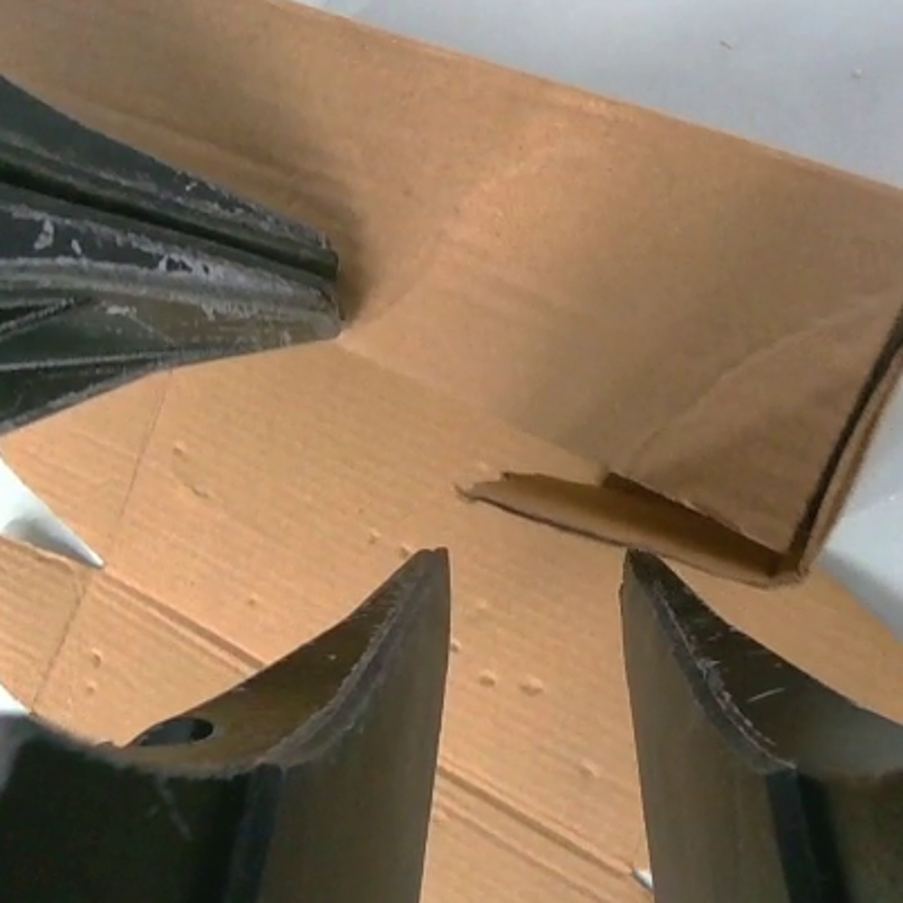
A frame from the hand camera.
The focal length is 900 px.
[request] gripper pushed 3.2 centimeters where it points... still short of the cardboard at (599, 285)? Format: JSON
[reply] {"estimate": false}
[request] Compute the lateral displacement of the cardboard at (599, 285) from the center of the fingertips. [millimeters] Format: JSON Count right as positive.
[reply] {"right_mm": 10}
